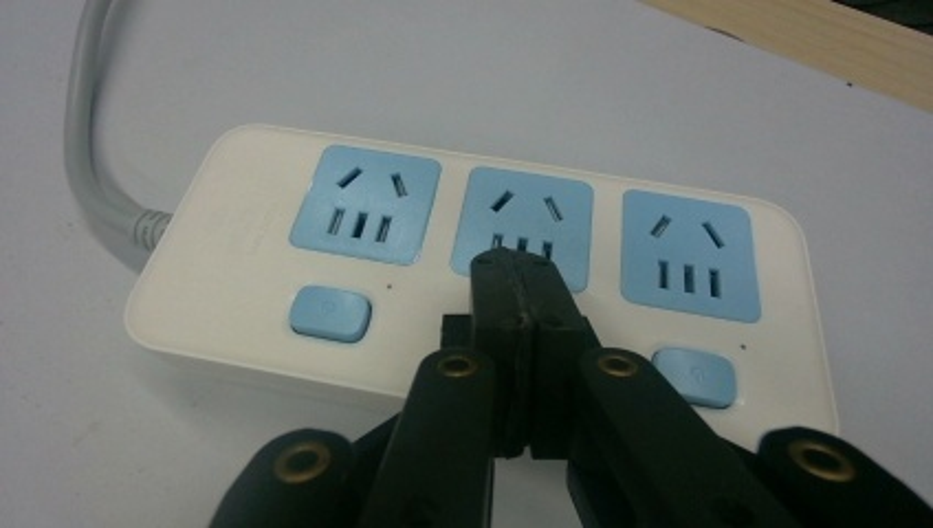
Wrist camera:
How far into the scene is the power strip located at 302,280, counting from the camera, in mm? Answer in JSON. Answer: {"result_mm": 116}
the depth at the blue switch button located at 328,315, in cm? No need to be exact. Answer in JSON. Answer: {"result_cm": 11}
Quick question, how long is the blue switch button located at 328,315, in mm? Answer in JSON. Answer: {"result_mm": 19}
